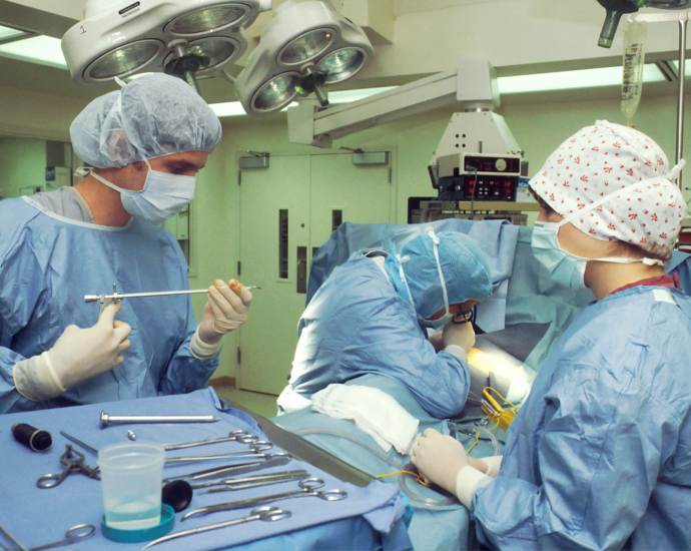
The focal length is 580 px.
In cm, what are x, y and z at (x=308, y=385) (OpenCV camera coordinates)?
(-13, 39, 205)

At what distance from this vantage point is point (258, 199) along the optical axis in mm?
4984

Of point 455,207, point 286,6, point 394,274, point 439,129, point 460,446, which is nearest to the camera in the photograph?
point 460,446

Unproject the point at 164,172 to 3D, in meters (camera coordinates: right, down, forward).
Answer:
(-0.46, -0.26, 1.45)

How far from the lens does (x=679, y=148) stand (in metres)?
1.93

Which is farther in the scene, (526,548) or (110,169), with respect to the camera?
(110,169)

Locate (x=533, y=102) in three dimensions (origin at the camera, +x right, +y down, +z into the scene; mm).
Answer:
(1288, -1185, 3955)

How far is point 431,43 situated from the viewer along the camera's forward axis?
10.7ft

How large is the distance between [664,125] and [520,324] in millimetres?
2299

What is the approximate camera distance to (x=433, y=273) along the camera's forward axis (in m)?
2.05

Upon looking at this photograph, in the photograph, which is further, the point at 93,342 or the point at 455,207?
the point at 455,207

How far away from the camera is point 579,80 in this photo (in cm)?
339

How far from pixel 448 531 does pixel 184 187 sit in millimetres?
1034

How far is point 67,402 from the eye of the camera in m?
1.32

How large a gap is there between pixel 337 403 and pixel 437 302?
2.35 feet

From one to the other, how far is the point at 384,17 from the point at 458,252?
1843 mm

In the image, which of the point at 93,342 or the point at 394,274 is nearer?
the point at 93,342

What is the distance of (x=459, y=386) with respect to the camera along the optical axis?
1.81 meters

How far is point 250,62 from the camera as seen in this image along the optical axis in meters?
1.89

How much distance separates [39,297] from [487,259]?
1.53m

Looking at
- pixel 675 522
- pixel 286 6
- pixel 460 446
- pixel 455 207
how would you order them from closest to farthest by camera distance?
1. pixel 675 522
2. pixel 460 446
3. pixel 286 6
4. pixel 455 207

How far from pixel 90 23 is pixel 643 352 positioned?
1479mm

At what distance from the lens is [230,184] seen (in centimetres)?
513
